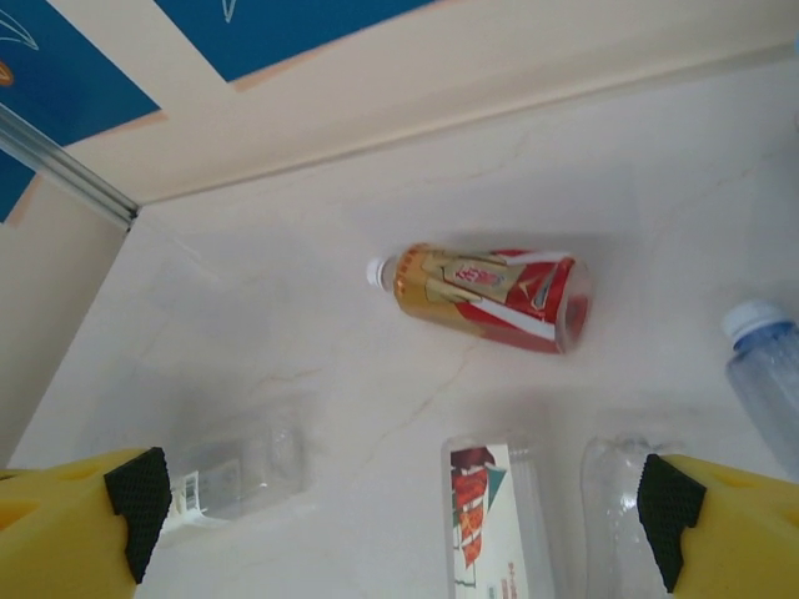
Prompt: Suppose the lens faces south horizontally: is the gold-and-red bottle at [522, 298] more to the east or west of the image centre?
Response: West.

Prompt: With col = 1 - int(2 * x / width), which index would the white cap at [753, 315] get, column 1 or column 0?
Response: Column 0.

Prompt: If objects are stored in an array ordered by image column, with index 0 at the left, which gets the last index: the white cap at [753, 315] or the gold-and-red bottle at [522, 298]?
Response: The white cap.

